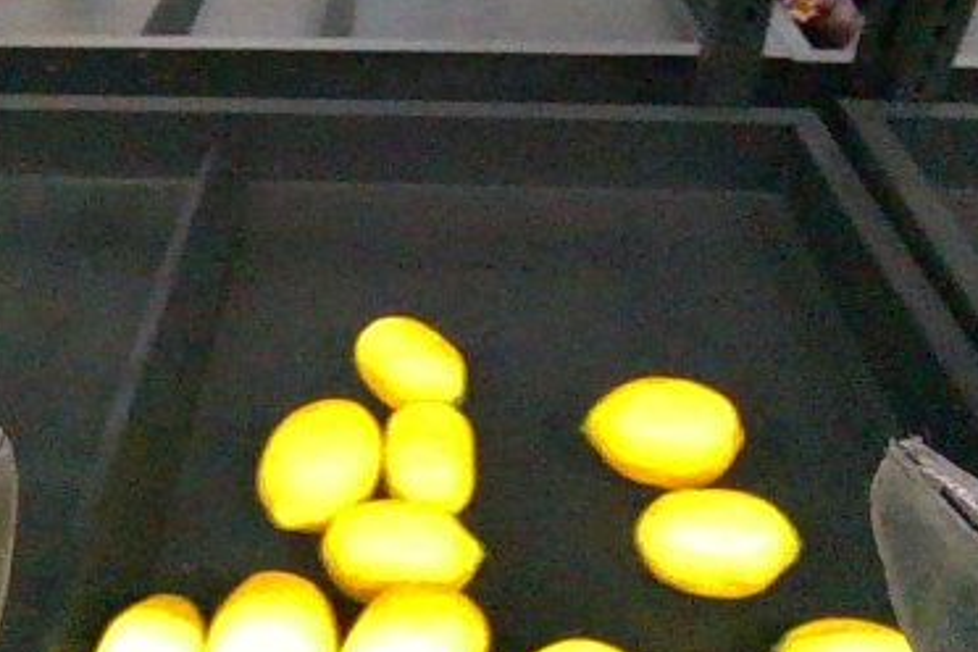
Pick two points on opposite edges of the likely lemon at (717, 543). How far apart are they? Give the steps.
True size ~ 5.9 cm
Endpoints: (717, 490), (717, 598)
Size in pixels = 598 - 490 = 108 px
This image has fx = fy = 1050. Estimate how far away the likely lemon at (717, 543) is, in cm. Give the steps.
Distance from the camera = focal length * true size / size in pixels = 1050 * 5.9 / 108 = 57.4 cm
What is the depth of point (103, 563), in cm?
55.2
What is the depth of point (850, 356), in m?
0.758
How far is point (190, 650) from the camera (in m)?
0.525
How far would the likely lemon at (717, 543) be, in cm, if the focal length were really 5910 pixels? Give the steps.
Distance from the camera = focal length * true size / size in pixels = 5910 * 5.9 / 108 = 322.9 cm
